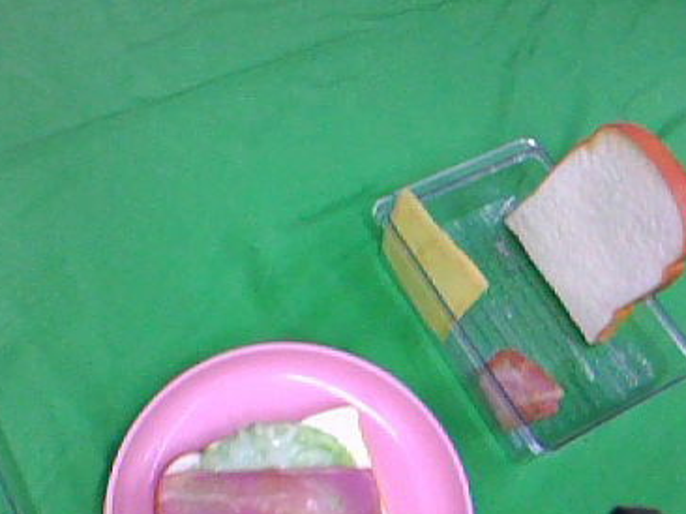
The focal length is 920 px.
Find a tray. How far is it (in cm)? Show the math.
Pixel: (469, 197)
Opposite edges: (442, 173), (614, 415)
Size in the image = √((614 - 442)² + (415 - 173)²) = 297 px
Physical size ≈ 20.6 cm
Distance = focal length · physical size / size in the image = 920 · 20.6 / 297 = 63.8 cm
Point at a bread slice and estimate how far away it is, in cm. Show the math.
Pixel: (610, 229)
Opposite edges: (559, 164), (664, 286)
Size in the image = √((664 - 559)² + (286 - 164)²) = 161 px
Physical size ≈ 10.3 cm
Distance = focal length · physical size / size in the image = 920 · 10.3 / 161 = 58.9 cm
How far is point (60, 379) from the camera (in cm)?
56.5
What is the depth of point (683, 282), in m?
0.672
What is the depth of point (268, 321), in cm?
60.4
